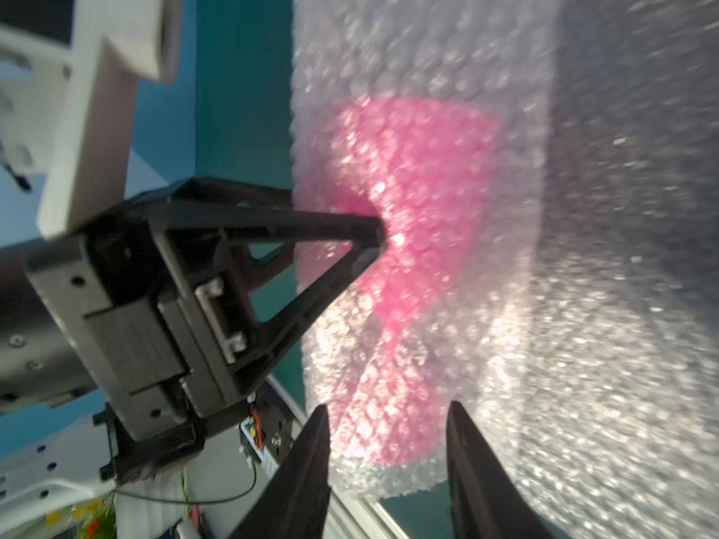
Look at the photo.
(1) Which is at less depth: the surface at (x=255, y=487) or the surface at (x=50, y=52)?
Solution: the surface at (x=50, y=52)
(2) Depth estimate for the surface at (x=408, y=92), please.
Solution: 10 centimetres
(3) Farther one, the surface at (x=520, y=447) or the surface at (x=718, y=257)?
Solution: the surface at (x=520, y=447)
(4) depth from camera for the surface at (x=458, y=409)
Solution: 9 centimetres
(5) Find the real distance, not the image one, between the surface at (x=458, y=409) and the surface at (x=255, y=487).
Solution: 45 centimetres
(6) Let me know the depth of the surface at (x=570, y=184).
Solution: 13 centimetres
